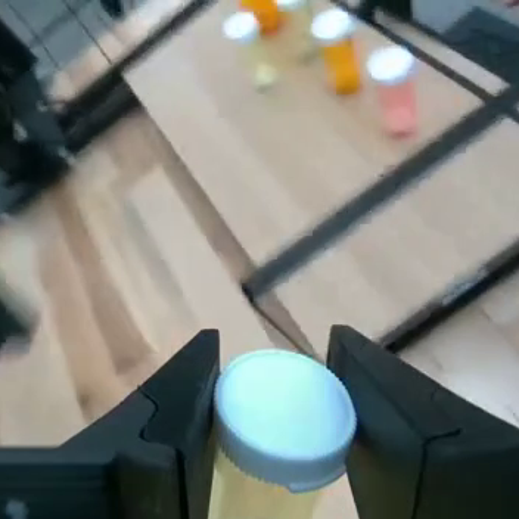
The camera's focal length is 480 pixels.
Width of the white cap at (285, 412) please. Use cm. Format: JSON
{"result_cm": 2}

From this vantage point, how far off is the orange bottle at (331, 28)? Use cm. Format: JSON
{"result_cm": 34}

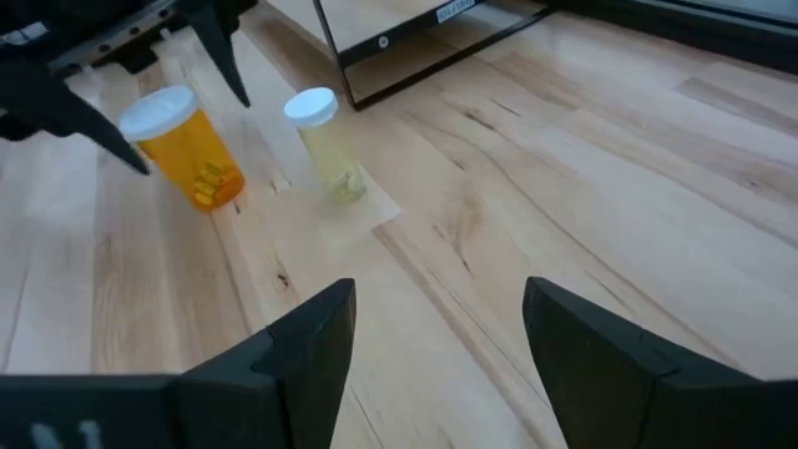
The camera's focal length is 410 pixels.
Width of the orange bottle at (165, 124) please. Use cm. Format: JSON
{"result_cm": 4}

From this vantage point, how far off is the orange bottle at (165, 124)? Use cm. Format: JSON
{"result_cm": 22}

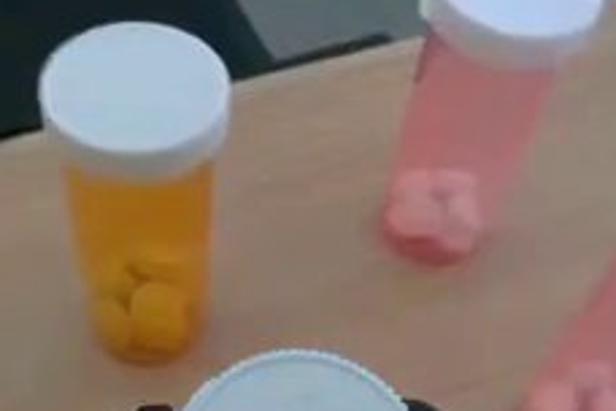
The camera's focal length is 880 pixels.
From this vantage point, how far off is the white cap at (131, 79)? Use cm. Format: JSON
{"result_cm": 12}

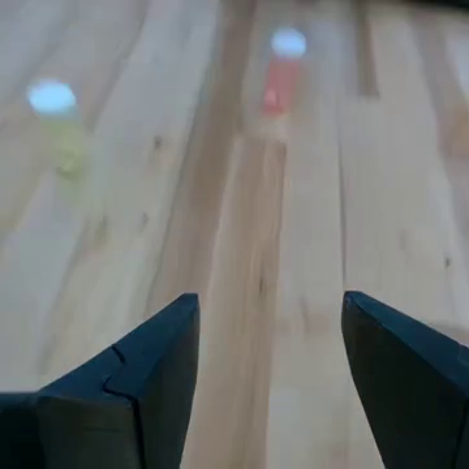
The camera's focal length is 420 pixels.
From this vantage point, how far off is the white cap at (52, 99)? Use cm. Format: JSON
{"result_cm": 26}

